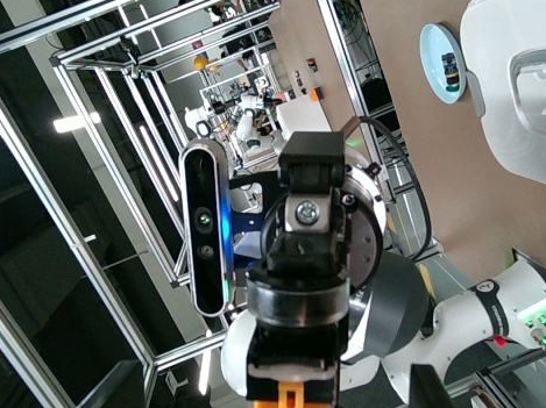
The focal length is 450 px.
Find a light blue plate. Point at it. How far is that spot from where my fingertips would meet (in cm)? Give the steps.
Where the fingertips would meet: pixel (281, 373), depth ≈ 16.4 cm
Light blue plate: pixel (439, 42), depth ≈ 99.1 cm
Ahead = object depth - fingertip depth = 99.1 - 16.4 = 82.7 cm
Right of the fingertips ≈ 29.4 cm
Down from the fingertips ≈ -43.1 cm
Straight-line distance = √(ahead² + right² + down²) = √(82.7² + 29.4² + (-43.1)²) = 97.8 cm
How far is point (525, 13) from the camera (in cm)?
46.7
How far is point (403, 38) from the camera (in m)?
1.235
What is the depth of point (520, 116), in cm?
55.4
